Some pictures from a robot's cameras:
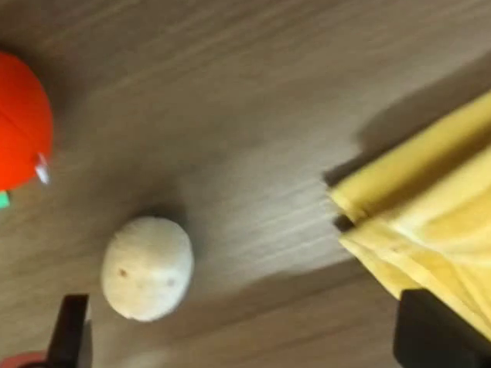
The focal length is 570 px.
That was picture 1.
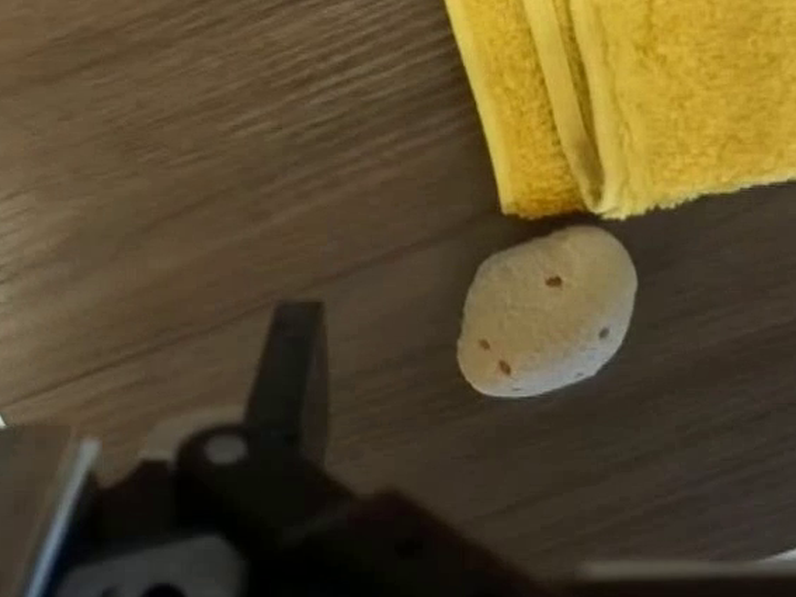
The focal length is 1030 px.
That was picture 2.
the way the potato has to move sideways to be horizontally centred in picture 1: right.
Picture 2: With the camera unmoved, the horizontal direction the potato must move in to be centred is left.
